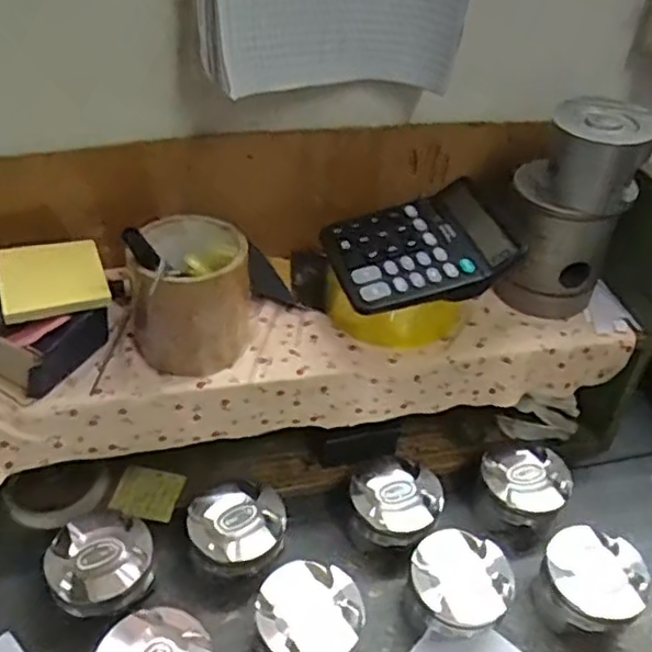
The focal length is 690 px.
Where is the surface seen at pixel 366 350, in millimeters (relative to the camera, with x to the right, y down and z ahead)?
(34, 21, 580)

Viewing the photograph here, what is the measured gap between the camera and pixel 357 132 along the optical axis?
604 millimetres

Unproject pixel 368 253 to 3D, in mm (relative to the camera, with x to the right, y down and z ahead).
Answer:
(35, -61, 574)

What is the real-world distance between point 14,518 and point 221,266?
29.0 cm

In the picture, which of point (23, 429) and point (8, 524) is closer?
point (23, 429)

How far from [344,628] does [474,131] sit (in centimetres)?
43.3

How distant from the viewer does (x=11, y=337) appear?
1.611ft

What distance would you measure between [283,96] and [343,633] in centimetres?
41.5

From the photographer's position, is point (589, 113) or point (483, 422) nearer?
point (589, 113)

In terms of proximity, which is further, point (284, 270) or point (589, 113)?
point (284, 270)

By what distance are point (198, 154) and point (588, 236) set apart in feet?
1.093

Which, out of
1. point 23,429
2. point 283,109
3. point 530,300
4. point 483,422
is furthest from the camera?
point 483,422

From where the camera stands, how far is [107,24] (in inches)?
19.84

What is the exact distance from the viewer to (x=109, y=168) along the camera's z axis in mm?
551

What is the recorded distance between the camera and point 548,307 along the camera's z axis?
0.632 metres

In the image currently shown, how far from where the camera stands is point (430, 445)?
70.0cm

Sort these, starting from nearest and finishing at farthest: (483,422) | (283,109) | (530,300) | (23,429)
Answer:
(23,429)
(283,109)
(530,300)
(483,422)

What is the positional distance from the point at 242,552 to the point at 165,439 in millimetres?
110

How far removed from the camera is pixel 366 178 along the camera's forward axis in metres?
0.636

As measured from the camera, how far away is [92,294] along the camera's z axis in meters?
0.525

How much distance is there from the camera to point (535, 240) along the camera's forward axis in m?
0.588

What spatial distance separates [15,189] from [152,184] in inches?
4.16

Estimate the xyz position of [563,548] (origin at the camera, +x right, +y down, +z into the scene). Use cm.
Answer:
(19.8, 18.5, 57.4)
